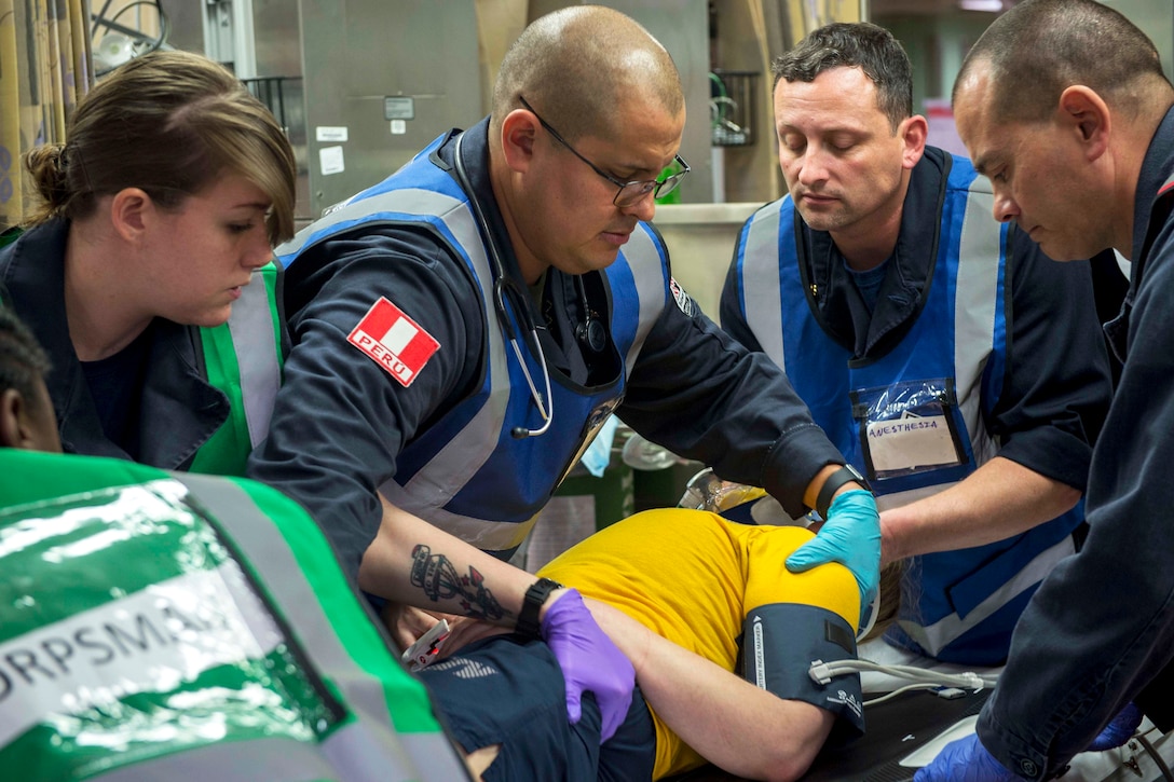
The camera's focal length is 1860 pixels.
i wonder if the man with dark hair @ x=923, y=342 is wider than 0.2 m
Answer yes or no.
Yes.
0.2 m of clearance, enough for the teal blue glove @ x=846, y=543? Answer yes or no.
Yes.
So how far is the man with dark hair @ x=923, y=342 from the teal blue glove @ x=846, y=543?
Approx. 0.37 m.
Let's figure out how wide the medical tubing @ x=899, y=672 is.
Approx. 0.01 m.
